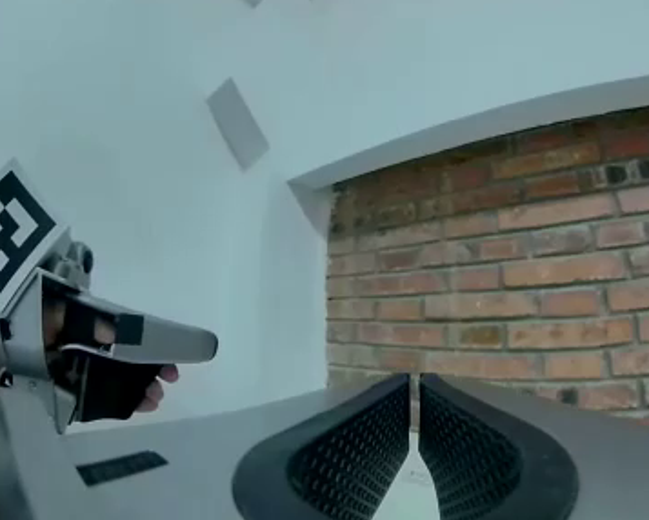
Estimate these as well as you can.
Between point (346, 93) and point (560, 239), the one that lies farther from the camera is point (346, 93).
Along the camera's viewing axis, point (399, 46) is 53.3cm out.
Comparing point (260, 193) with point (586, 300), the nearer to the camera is point (586, 300).
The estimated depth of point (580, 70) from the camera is 24.7cm.
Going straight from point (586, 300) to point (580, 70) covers 40.8cm.
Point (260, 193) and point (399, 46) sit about 50.0cm from each other.
